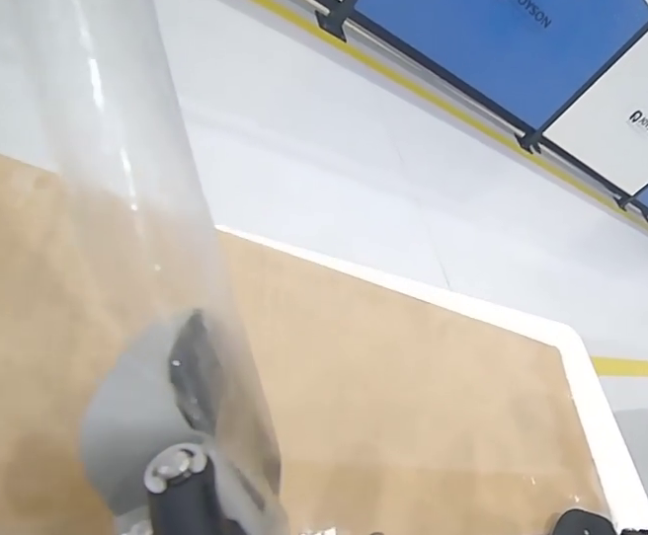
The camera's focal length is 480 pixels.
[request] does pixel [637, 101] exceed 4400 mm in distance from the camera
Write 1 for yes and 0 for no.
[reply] 0
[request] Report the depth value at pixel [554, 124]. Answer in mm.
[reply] In camera coordinates, pixel [554, 124] has a depth of 2988 mm.
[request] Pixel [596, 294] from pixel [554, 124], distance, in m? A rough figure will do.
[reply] The segment joining pixel [596, 294] and pixel [554, 124] has a length of 1.28 m.
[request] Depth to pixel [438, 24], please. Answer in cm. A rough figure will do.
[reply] Pixel [438, 24] lies at roughly 239 cm from the camera.
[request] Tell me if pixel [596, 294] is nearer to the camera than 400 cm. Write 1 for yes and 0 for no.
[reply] 1
